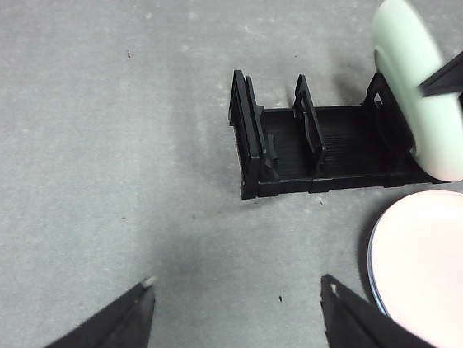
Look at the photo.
Query: Does the green plate at (418,98) sit on the left-hand side of the gripper in this picture?
Result: no
Query: how far is the hand from the rack at (315,156) at the finger tips
Result: 28.8 cm
Query: How far ahead along the tool axis is the green plate at (418,98) from the TCP?
Result: 22.6 cm
